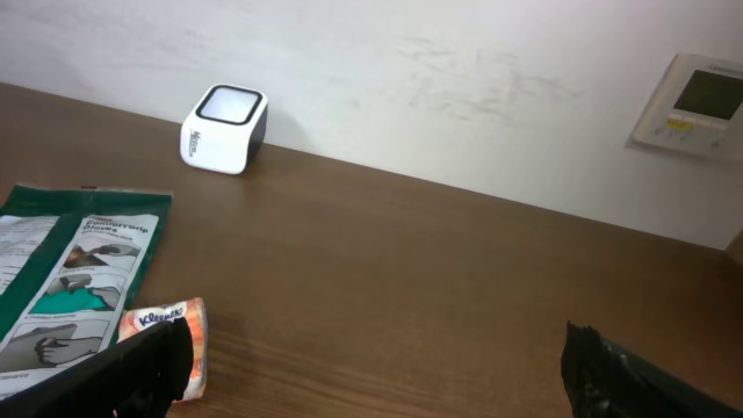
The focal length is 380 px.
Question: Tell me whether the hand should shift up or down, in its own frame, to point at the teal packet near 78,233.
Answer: Down

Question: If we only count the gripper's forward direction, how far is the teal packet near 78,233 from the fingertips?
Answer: About 221 mm

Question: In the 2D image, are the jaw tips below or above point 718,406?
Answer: Above

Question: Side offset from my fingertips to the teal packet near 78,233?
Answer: 261 mm left

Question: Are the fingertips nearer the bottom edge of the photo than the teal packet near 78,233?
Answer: Yes

